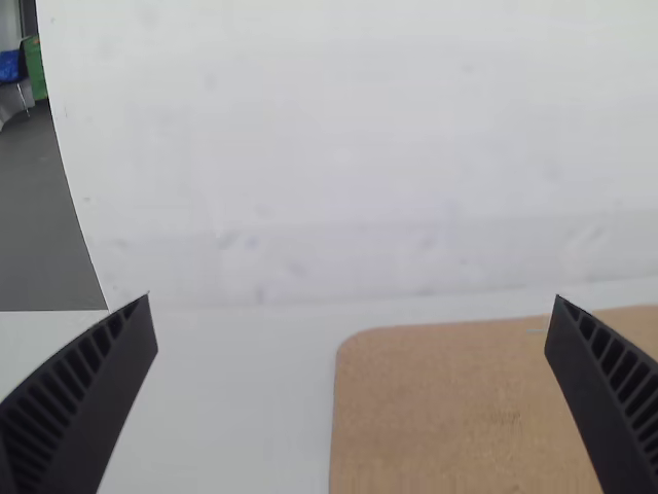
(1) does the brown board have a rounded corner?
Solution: yes, it does
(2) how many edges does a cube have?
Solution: a cube has 12 edges.
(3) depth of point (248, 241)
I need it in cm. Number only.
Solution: 82.5
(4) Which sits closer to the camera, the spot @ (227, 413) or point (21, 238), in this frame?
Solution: spot @ (227, 413)
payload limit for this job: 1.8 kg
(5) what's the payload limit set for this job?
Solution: 1.8 kg
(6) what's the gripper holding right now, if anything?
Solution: it isn't holding anything, the jaws are open and empty.
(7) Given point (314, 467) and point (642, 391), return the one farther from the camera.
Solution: point (314, 467)
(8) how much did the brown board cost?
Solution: can't tell from the photo
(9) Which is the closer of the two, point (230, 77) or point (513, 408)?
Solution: point (513, 408)
